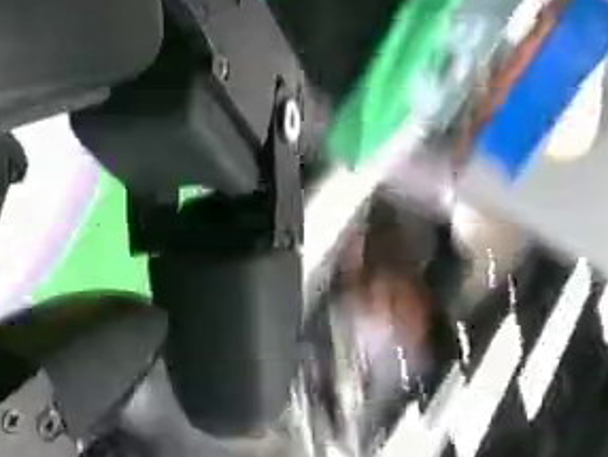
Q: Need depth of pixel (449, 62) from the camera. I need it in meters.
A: About 0.998 m from the camera.
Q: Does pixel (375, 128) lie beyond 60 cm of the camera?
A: yes
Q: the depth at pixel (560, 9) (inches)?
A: The depth is 43.1 in.
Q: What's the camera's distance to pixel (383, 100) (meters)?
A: Close to 1.029 m.
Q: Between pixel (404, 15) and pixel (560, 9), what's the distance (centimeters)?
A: Roughly 23.8 cm in a straight line.
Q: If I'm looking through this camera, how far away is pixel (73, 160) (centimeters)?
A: It's 44.3 cm away.
